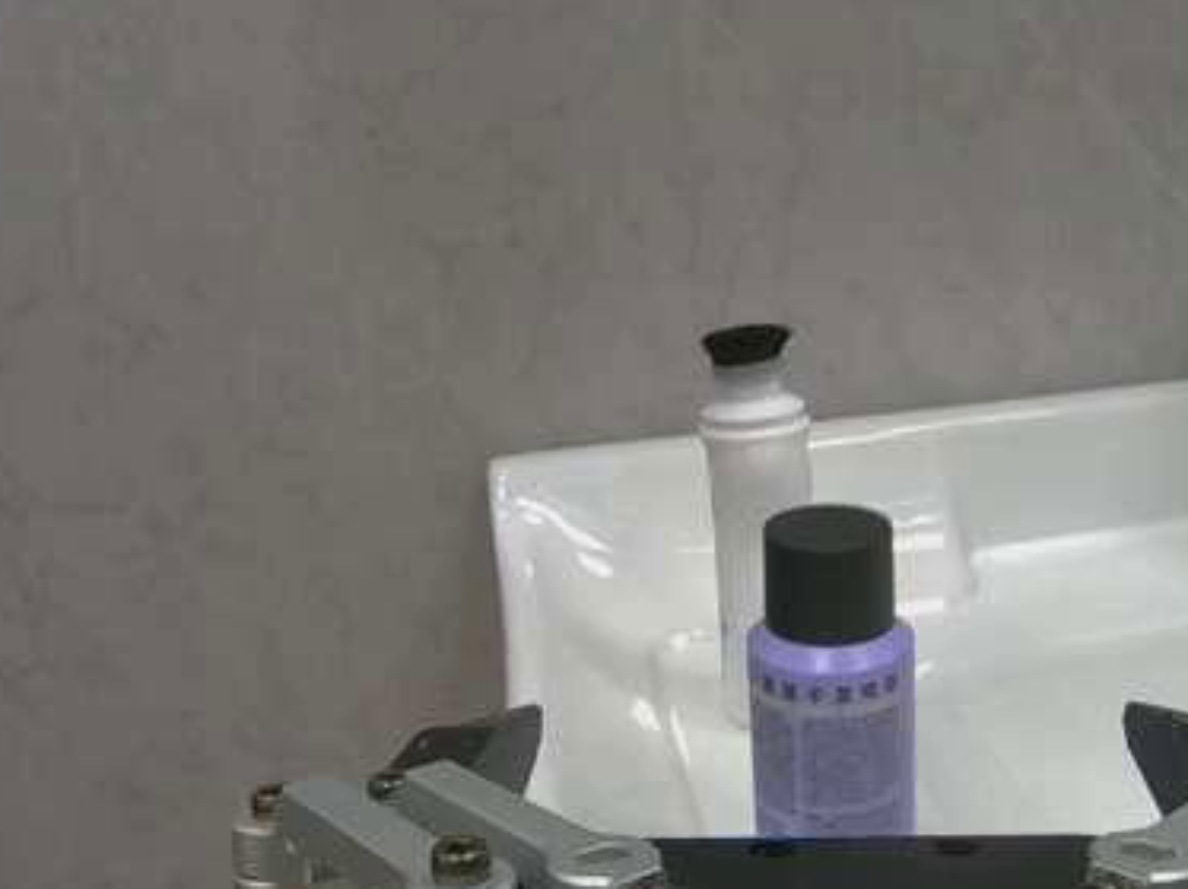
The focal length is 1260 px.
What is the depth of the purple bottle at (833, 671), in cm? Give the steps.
Actual span ≈ 4.3 cm
Opposite edges: (748, 671), (913, 671)
Span in the image = 913 - 748 = 165 px
Distance = focal length × actual span / span in the image = 1260 × 4.3 / 165 = 32.8 cm
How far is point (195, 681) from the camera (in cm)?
58.0
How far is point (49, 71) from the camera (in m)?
0.499
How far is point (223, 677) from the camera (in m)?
0.583
